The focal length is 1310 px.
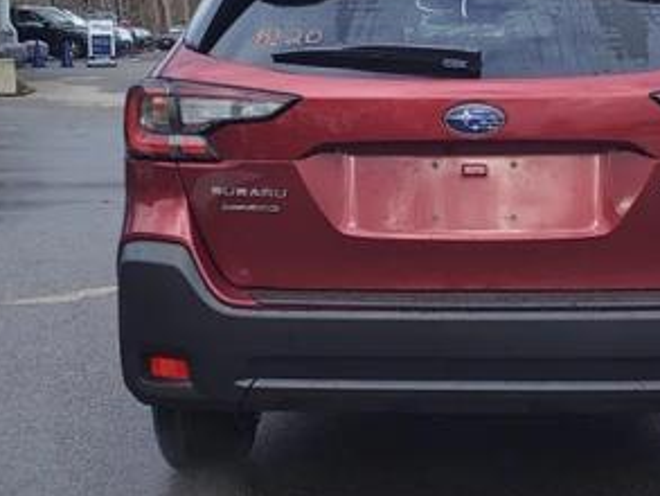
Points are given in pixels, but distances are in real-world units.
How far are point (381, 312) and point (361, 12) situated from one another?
2.74 ft

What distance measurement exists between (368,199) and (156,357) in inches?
28.1

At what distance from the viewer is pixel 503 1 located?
11.4ft

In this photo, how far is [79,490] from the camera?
432 centimetres

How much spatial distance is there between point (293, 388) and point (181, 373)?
313 millimetres

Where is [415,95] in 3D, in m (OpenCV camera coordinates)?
(0.21, -0.38, 3.24)

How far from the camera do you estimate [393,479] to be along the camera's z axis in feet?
14.3

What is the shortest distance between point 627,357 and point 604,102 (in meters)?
0.64

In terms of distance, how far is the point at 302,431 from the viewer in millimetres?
4895

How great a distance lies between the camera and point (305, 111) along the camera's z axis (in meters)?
3.29

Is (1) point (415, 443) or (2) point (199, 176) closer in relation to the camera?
(2) point (199, 176)

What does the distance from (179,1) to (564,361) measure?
78.5 meters

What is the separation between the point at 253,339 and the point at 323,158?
1.61ft

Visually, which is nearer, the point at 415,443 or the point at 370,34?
the point at 370,34

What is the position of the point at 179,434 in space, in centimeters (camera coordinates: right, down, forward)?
(-47, 59, 419)

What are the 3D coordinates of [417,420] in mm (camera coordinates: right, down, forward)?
(334, 652, 4950)

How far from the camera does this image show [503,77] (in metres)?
3.27

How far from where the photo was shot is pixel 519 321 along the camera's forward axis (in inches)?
127

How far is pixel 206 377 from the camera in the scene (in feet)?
11.2

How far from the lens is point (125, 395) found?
5.36 metres

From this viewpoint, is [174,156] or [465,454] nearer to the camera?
[174,156]
